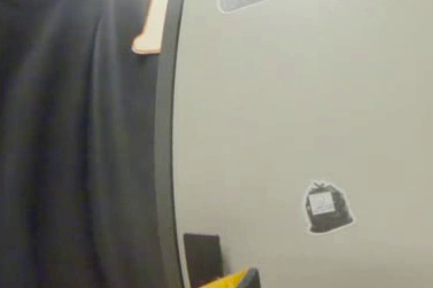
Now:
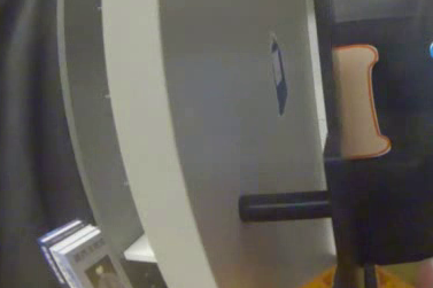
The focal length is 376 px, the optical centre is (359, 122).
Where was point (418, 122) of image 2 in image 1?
out of view
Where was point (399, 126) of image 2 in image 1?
out of view
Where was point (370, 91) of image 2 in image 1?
out of view
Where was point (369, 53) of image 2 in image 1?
out of view
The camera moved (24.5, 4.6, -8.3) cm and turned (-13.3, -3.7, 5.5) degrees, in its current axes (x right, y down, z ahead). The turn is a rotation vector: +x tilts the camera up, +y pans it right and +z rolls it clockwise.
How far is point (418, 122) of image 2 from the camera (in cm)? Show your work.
In image 1: out of view, so can't triangulate
Depth ≈ 87.4 cm
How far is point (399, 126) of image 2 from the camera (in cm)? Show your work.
In image 1: out of view, so can't triangulate
Depth ≈ 88.5 cm
